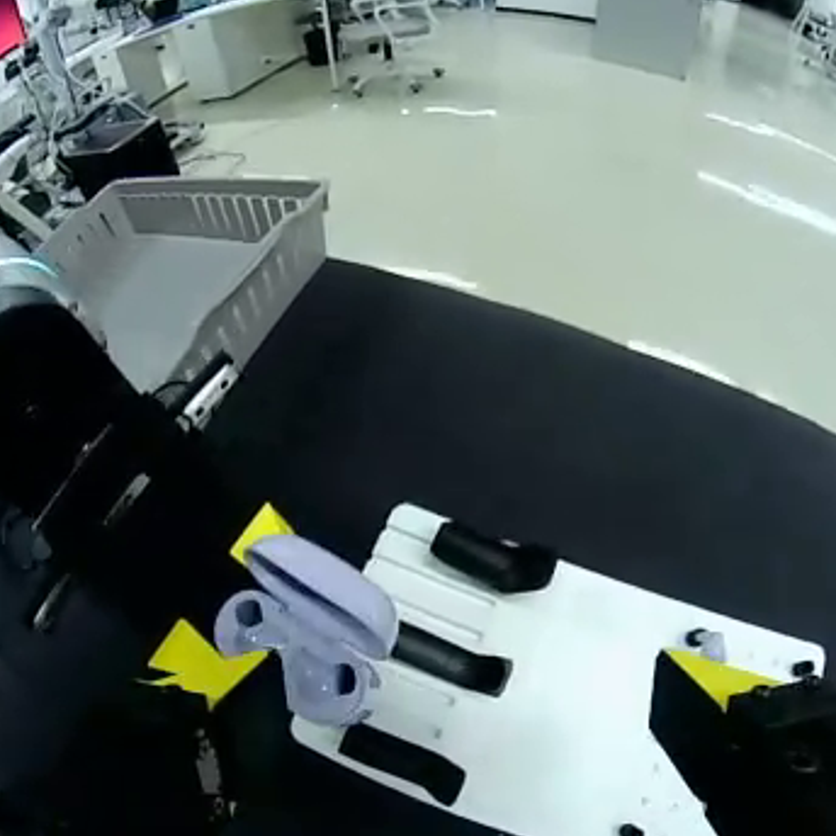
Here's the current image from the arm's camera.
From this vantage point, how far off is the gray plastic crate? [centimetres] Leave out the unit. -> 43.5
